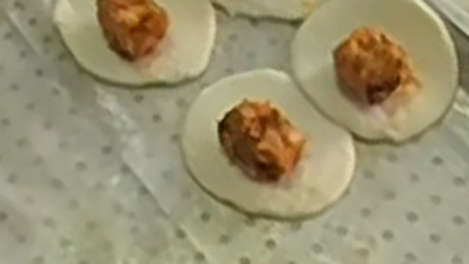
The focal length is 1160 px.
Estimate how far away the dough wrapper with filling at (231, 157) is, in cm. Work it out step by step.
Edges: (181, 143), (355, 144)
Real size ≈ 9.4 cm
Apparent size = √((355 - 181)² + (144 - 143)²) = 174 px
Depth = focal length × real size / apparent size = 1160 × 9.4 / 174 = 62.7 cm
